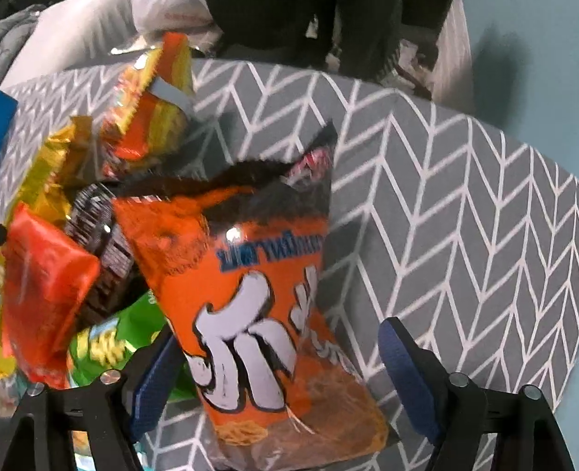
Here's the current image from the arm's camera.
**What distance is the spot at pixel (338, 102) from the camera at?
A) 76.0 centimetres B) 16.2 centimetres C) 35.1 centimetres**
B) 16.2 centimetres

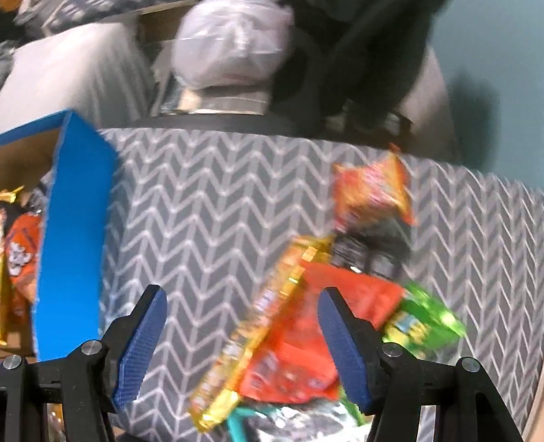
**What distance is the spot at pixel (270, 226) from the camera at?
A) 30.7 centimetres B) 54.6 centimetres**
A) 30.7 centimetres

